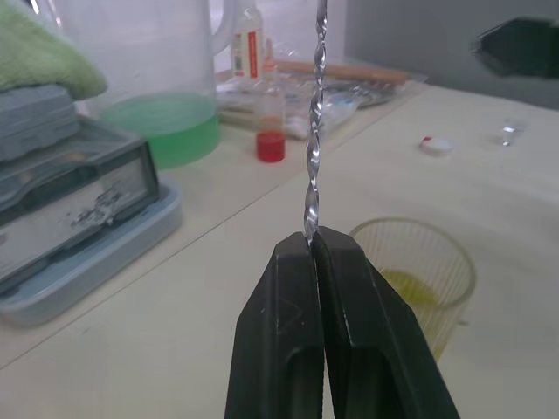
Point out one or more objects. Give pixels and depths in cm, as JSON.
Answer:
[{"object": "white cap", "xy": [434, 144], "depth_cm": 45.2}]

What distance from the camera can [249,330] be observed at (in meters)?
0.06

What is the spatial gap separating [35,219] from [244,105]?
1.091 feet

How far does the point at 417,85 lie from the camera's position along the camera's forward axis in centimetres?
67.1

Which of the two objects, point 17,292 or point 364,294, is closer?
point 364,294

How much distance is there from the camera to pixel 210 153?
1.523 ft

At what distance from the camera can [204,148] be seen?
45.0 cm

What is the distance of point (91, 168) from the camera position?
0.27 metres

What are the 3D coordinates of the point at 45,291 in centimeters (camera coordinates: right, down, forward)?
(-16.8, 5.9, 24.5)

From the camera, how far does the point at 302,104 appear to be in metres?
0.49

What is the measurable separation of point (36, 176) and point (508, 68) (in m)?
0.31

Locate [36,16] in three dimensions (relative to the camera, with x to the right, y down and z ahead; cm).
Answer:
(-18.5, -14.7, 25.9)

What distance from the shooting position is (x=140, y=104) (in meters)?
0.39

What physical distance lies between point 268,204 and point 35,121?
0.22 meters

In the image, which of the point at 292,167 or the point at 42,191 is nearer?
the point at 42,191

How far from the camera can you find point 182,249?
12.70 inches

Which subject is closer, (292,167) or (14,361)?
(14,361)

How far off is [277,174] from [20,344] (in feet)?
0.96
